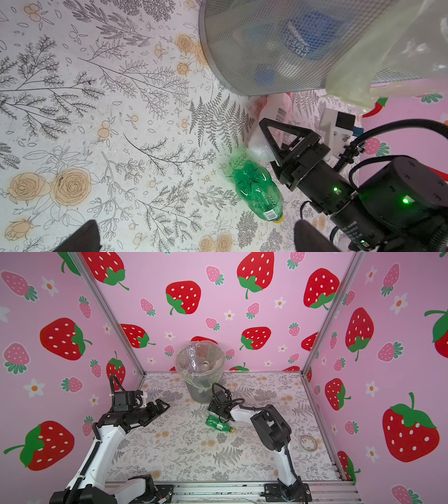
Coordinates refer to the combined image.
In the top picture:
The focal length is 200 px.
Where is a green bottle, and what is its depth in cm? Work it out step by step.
Location: (258, 191)
Endpoints: (247, 203), (273, 181)
Size in the image = √((273 - 247)² + (203 - 181)²) = 34 px
True size ≈ 5.5 cm
Depth = focal length × true size / size in the image = 200 × 5.5 / 34 = 32.4 cm
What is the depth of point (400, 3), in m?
0.14
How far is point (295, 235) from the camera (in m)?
0.09
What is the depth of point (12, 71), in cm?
20.6
